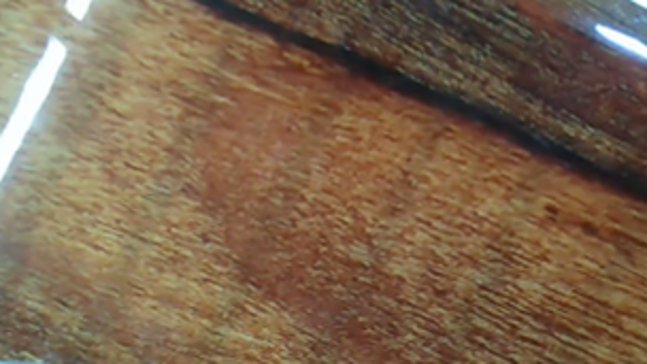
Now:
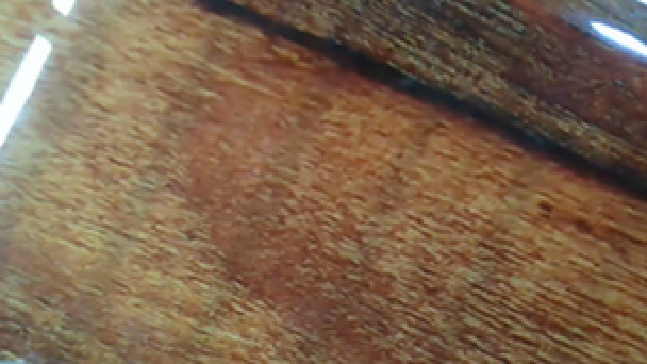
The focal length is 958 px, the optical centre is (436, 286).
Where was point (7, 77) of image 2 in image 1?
[23, 82]
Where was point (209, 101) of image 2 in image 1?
[222, 106]
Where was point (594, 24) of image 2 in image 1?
[600, 29]
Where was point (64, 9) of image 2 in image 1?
[79, 16]
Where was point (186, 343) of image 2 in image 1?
[200, 344]
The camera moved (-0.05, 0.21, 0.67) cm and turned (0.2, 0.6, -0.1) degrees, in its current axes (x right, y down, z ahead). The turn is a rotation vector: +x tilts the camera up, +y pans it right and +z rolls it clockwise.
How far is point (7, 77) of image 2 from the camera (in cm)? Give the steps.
Match in image 1: (23, 82)
Lens distortion: small
Corrected for the turn = (23, 82) rotated by (-0.2, -0.6, 0.1) degrees = (12, 84)
Parallax in y = 84 - 77 = 7 px, too small to triangulate
Depth by eye: about 34.2 cm
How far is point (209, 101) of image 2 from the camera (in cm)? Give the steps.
Match in image 1: (222, 106)
Lens distortion: small
Corrected for the turn = (222, 106) rotated by (-0.2, -0.6, 0.1) degrees = (212, 109)
Parallax in y = 109 - 101 = 8 px, too small to triangulate
Depth by eye: about 34.0 cm
